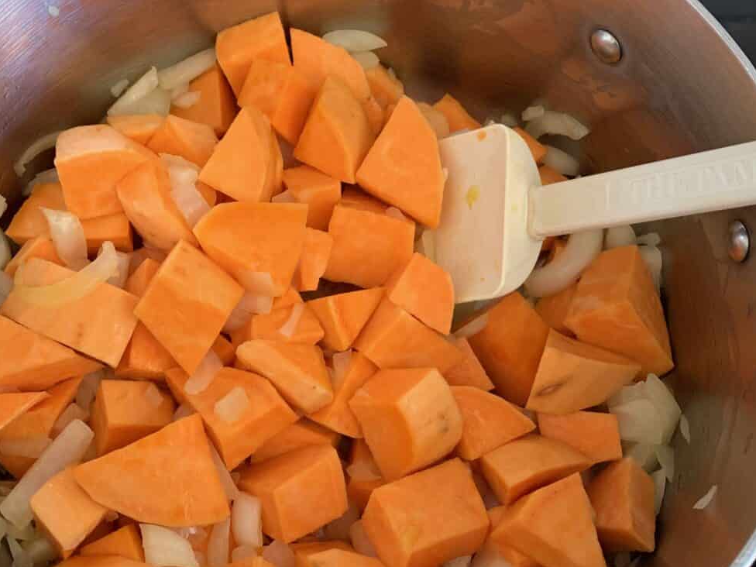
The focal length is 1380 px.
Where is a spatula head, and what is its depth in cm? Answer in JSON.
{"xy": [486, 213], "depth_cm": 45.9}
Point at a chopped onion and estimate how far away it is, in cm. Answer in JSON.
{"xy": [46, 470], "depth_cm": 42.3}
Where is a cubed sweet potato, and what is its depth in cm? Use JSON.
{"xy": [407, 418], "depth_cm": 41.7}
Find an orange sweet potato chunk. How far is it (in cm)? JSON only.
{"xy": [159, 478], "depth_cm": 40.9}
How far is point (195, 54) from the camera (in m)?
0.495
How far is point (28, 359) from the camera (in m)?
0.418
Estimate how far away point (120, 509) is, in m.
0.407
